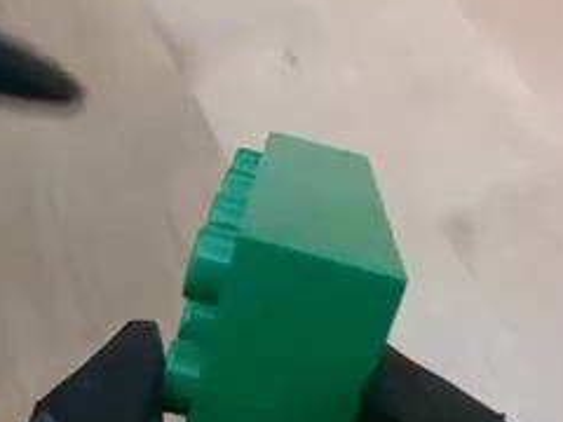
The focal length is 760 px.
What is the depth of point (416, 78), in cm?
24.8
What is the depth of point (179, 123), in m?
0.28
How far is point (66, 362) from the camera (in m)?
0.25
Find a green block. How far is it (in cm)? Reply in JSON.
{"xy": [299, 270], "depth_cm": 8.3}
